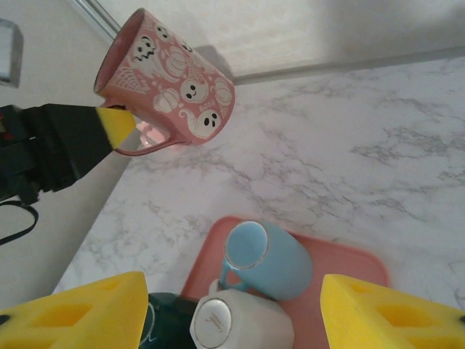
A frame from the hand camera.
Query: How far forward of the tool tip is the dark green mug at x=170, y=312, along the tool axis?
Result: 16.3 centimeters.
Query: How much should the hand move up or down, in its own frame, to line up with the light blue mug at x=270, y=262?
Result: 13.4 centimeters down.
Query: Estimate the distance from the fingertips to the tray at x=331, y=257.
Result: 29.9 centimeters.
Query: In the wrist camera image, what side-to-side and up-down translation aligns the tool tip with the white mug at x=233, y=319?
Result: 0.1 centimeters to the left, 16.3 centimeters down.
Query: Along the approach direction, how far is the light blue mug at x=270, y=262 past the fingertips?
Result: 16.6 centimeters.
